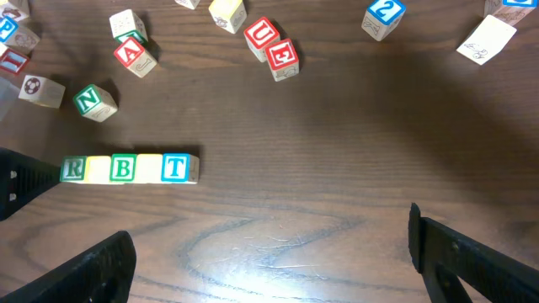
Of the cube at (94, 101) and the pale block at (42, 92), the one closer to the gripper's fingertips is the cube.
